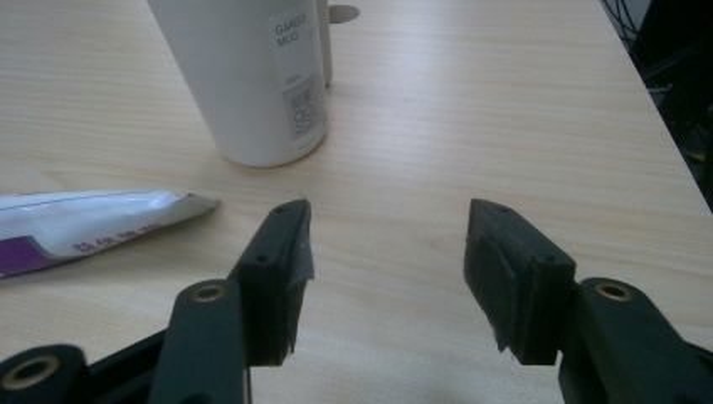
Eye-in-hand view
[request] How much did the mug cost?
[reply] Can't tell from the photo.
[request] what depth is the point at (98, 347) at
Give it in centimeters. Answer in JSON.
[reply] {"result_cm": 14.5}
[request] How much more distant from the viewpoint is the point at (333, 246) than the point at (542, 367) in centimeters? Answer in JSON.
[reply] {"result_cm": 4.2}
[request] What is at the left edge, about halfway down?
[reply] It is a white and purple squeeze tube.
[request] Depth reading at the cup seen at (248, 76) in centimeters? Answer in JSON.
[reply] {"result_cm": 16.3}
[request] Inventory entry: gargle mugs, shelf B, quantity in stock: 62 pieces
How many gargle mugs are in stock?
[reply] 62 pieces
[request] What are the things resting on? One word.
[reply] Table
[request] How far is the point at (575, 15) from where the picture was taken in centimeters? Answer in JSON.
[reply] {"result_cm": 32.0}
